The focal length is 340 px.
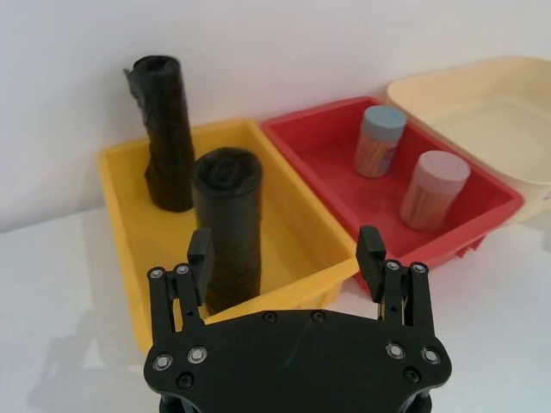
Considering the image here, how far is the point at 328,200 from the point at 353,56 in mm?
223

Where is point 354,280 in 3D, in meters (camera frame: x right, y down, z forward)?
(0.082, 0.076, 0.350)

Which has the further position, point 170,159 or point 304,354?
point 170,159

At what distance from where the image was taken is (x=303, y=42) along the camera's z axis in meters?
0.388

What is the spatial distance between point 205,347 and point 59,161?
33.3 cm

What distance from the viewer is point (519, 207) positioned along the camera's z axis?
1.073 feet

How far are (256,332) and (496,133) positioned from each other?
60.1 centimetres

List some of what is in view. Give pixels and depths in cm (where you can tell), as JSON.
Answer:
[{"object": "garbage bag", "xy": [228, 219], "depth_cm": 20.4}, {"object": "yellow bin", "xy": [121, 194]}]

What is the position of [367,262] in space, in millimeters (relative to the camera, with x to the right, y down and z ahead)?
(43, 26, 159)

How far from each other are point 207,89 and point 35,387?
0.309 metres

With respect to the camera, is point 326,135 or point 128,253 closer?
point 128,253

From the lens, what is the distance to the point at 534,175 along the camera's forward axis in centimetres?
47.3

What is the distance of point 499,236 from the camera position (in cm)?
39.4

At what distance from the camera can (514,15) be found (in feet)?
1.759

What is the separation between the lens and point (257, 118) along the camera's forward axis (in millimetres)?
421

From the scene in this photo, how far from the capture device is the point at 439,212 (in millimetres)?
367

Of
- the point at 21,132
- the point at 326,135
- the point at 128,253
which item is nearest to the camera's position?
the point at 128,253

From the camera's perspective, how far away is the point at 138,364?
0.917 feet
